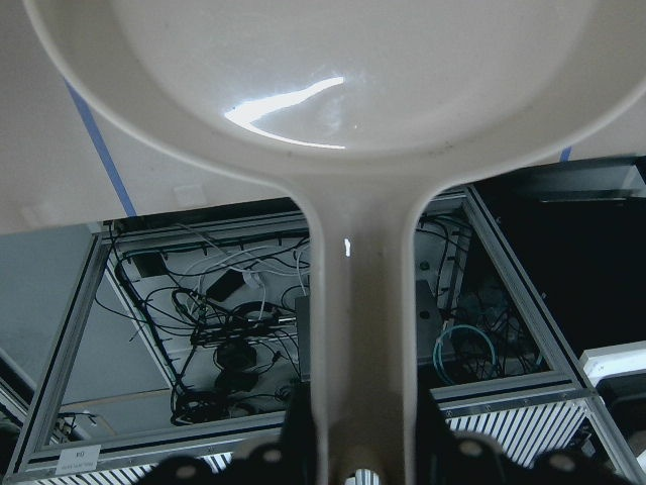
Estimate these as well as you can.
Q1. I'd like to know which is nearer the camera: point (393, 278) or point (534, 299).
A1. point (393, 278)

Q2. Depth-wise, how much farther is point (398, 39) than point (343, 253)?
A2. about 5.4 cm

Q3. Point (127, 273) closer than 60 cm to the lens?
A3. no

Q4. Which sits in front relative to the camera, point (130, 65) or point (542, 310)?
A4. point (130, 65)

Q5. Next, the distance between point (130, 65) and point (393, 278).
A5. about 13.7 cm

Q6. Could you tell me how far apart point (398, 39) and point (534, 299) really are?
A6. about 104.0 cm

